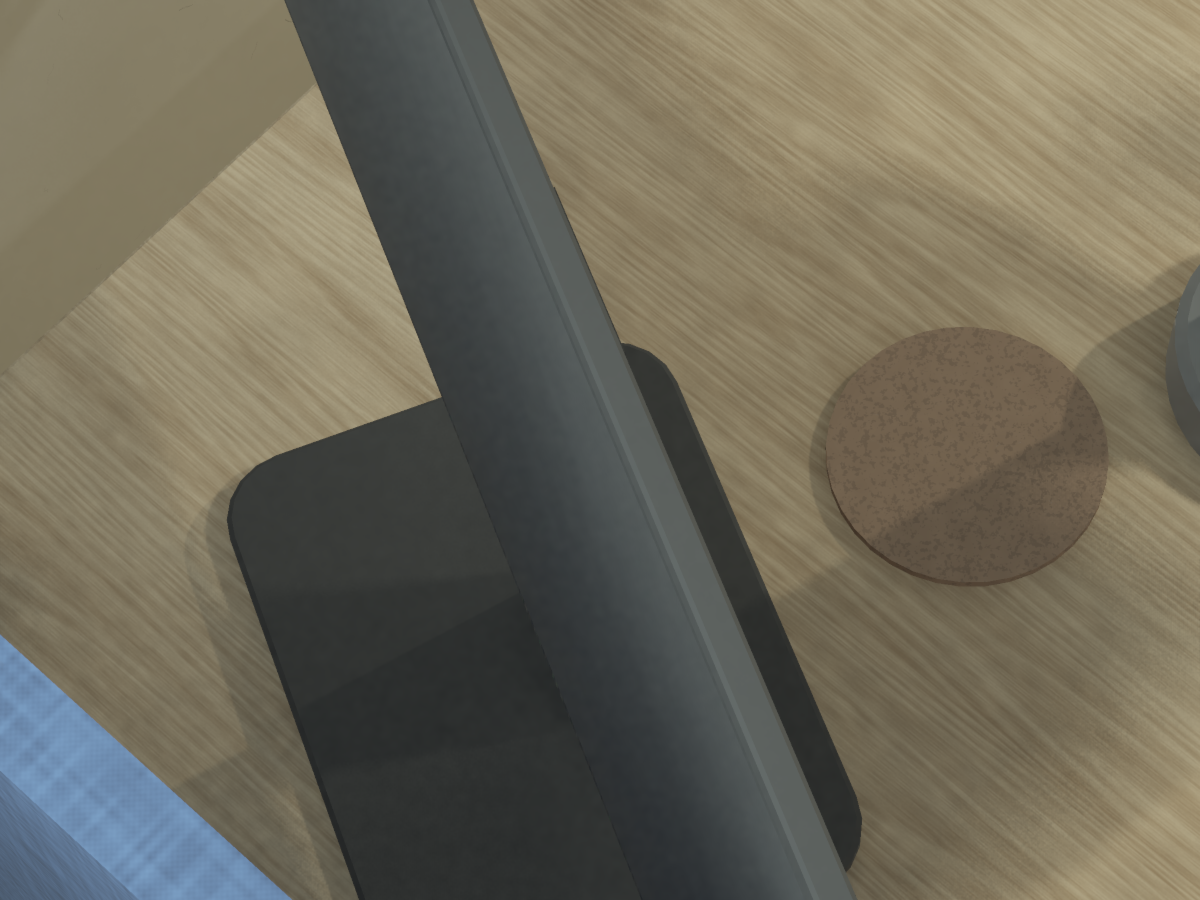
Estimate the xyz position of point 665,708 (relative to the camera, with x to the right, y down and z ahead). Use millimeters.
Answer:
(15, 60, 766)

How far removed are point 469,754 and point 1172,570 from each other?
256mm

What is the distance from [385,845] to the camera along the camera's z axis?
1.11 m

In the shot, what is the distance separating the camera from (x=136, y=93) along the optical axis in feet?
4.45

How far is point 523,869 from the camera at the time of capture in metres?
1.10

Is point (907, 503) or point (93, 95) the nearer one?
point (907, 503)

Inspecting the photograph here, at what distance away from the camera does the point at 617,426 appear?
683 millimetres

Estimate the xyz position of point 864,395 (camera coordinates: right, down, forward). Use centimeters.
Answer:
(9.5, -2.0, 118.2)

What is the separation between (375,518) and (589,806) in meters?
0.13

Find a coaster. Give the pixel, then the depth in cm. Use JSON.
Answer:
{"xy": [966, 456], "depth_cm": 117.0}

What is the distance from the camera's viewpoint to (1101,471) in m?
1.17

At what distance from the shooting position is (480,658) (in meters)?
1.14

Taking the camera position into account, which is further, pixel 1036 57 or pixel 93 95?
pixel 93 95

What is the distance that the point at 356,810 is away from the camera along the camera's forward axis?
1116 mm

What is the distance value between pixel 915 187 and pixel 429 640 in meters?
0.26

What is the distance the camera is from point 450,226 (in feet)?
2.83

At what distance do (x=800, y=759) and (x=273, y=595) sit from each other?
194mm

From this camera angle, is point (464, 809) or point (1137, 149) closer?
point (464, 809)
